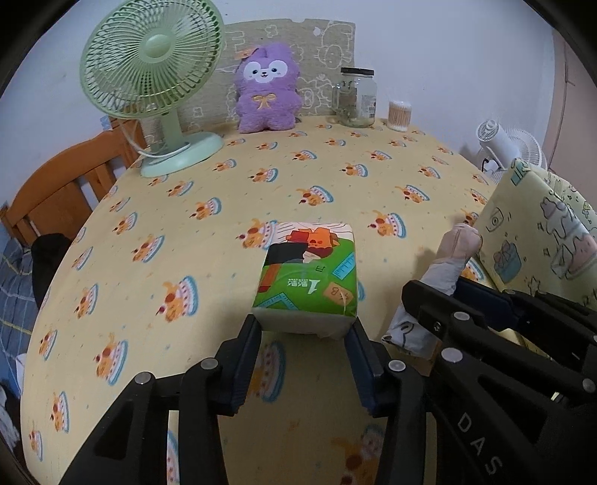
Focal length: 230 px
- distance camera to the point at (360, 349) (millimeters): 87
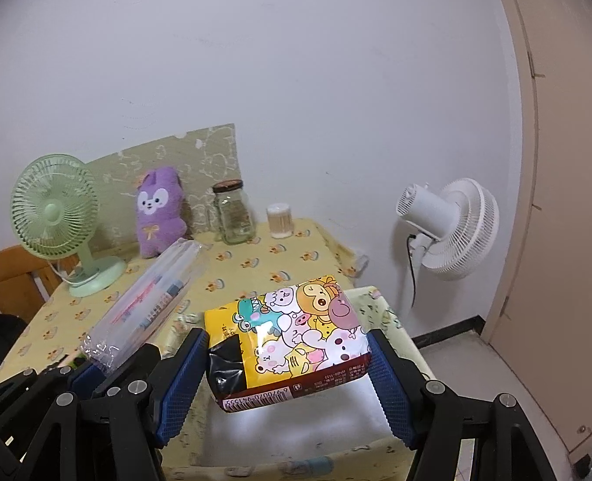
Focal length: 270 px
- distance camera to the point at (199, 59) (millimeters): 539
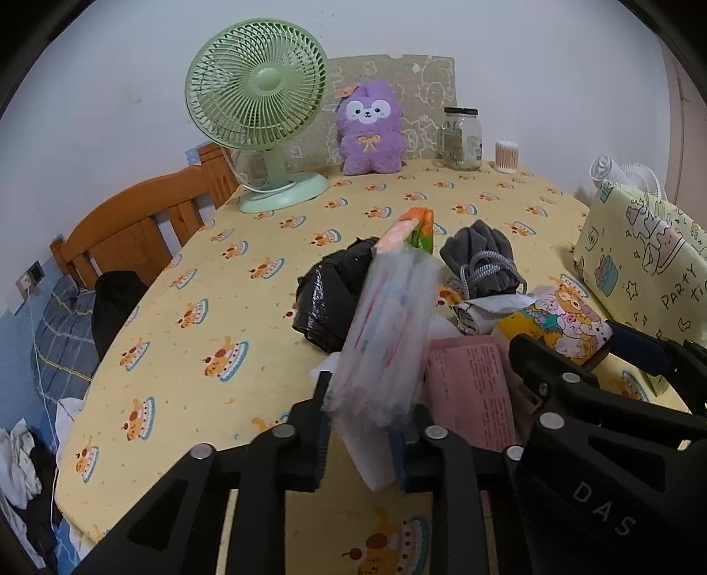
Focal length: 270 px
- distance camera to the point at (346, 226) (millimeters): 321
